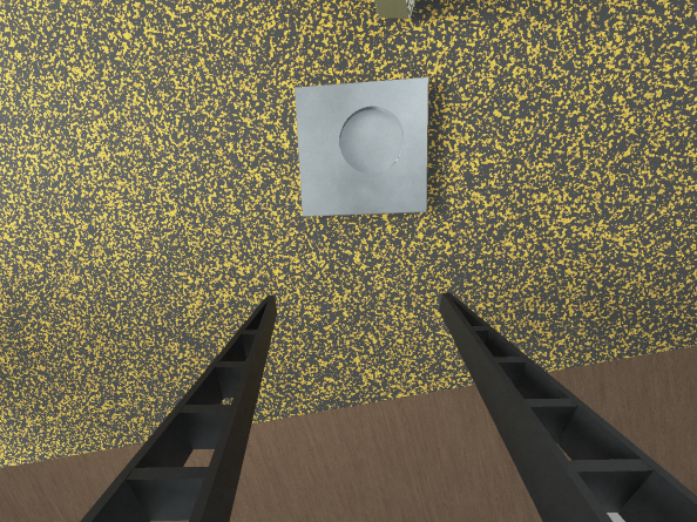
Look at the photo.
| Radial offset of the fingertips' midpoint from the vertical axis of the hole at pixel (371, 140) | 0.071 m |
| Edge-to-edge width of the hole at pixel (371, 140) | 0.037 m |
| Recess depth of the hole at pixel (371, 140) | 0.006 m |
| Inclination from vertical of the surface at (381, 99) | 90° |
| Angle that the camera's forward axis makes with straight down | 14° |
